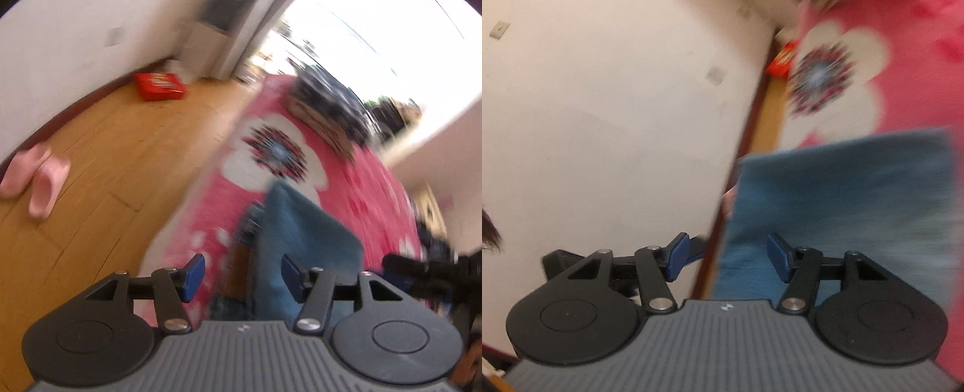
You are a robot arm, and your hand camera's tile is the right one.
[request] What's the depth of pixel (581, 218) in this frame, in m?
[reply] 0.737
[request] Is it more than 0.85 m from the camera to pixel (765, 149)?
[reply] yes
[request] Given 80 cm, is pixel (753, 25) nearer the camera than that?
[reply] no
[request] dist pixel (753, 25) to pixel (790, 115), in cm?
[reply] 124.6
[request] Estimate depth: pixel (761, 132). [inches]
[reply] 45.5
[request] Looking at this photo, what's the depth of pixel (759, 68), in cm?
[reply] 121.4
